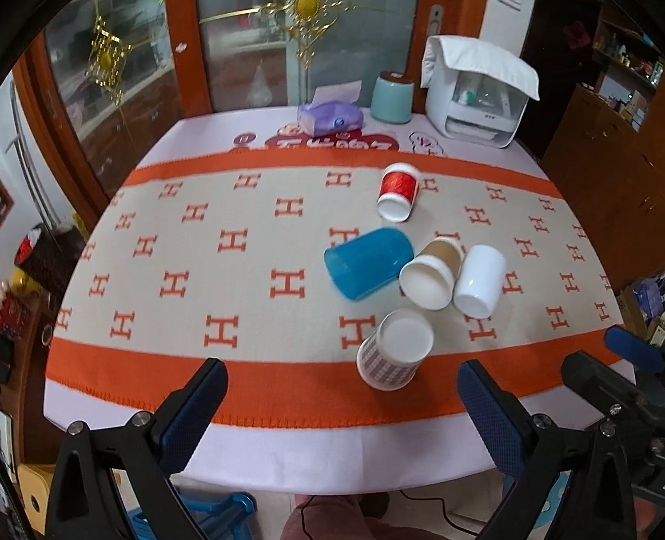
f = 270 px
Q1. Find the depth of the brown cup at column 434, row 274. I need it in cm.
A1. Roughly 30.5cm.

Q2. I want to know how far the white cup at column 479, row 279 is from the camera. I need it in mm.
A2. 312mm, roughly.

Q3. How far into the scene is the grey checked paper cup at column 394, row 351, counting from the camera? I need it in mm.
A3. Close to 229mm.

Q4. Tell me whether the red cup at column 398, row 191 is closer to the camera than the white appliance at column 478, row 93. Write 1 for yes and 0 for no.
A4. 1

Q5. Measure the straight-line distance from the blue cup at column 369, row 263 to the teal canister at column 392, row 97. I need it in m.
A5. About 0.519m, straight-line.

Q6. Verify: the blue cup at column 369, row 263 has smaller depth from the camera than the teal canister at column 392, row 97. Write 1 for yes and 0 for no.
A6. 1

